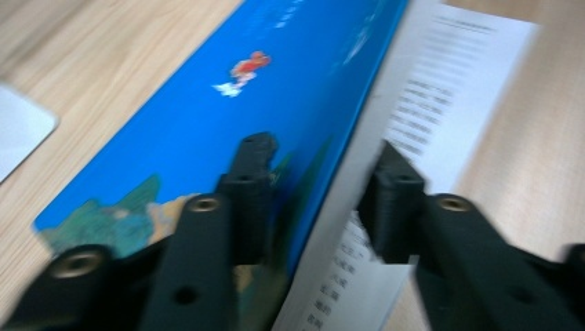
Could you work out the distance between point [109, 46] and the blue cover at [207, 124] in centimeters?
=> 16.5 cm
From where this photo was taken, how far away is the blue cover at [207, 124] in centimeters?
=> 16.2 cm
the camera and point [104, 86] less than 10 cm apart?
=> no
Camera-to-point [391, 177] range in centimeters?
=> 7.8 cm
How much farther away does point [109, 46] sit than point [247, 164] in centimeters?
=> 16.8 cm
